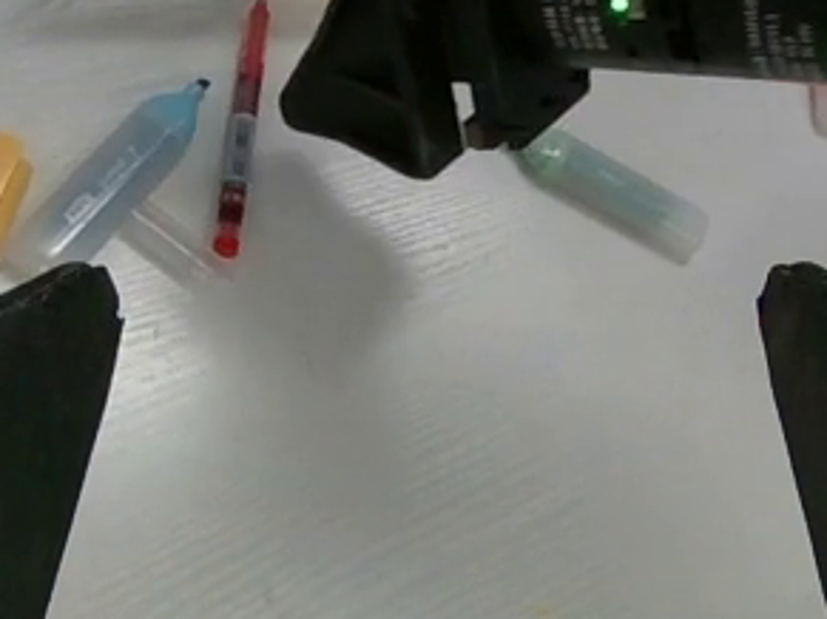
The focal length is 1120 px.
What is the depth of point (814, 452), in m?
0.13
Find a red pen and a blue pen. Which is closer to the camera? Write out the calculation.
Red pen: at (240, 132), depth ≈ 43.2 cm
Blue pen: at (78, 220), depth ≈ 38.6 cm
Comparison: 38.6 < 43.2
Closer: blue pen
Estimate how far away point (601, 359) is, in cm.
45.4
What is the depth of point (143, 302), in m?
0.39
